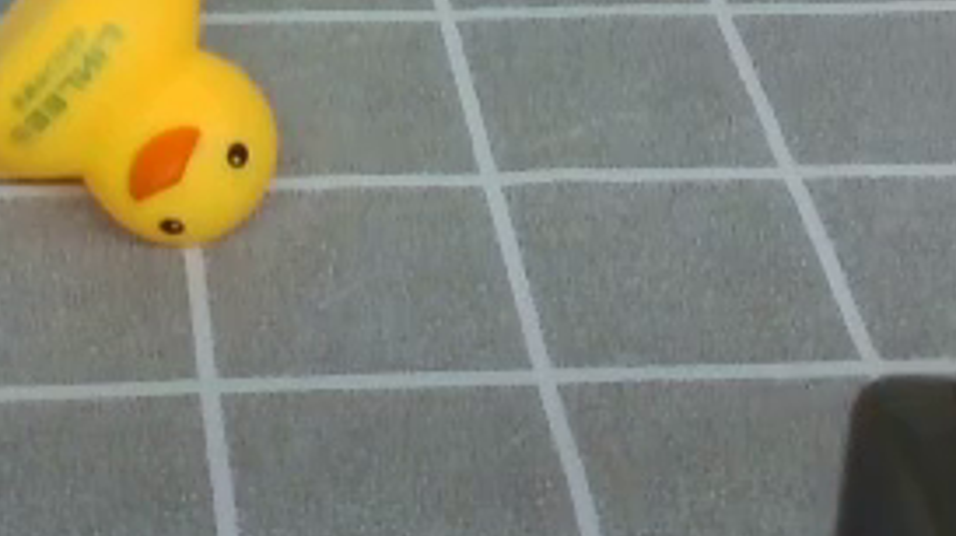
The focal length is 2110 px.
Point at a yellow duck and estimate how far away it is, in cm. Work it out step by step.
Location: (96, 89)
Endpoints: (4, 15), (273, 125)
Size in the image = sqrt((273 - 4)**2 + (125 - 15)**2) = 291 px
Real size ~ 4.3 cm
Distance = focal length * real size / size in the image = 2110 * 4.3 / 291 = 31.2 cm
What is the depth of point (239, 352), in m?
0.308
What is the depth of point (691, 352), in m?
0.313
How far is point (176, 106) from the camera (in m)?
0.306
